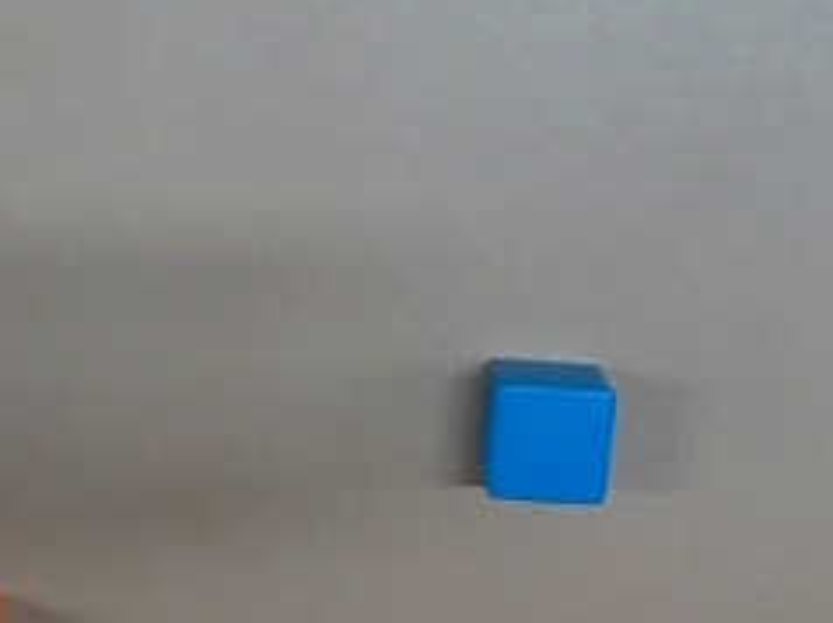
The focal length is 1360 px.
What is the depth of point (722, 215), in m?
0.577
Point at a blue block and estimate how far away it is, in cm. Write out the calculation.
Location: (551, 414)
Endpoints: (489, 429), (611, 434)
Size in the image = sqrt((611 - 489)^2 + (434 - 429)^2) = 122 px
True size: about 4.9 cm
Distance from the camera = focal length * true size / size in the image = 1360 * 4.9 / 122 = 54.6 cm
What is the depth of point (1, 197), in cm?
57.7
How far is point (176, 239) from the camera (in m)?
0.581
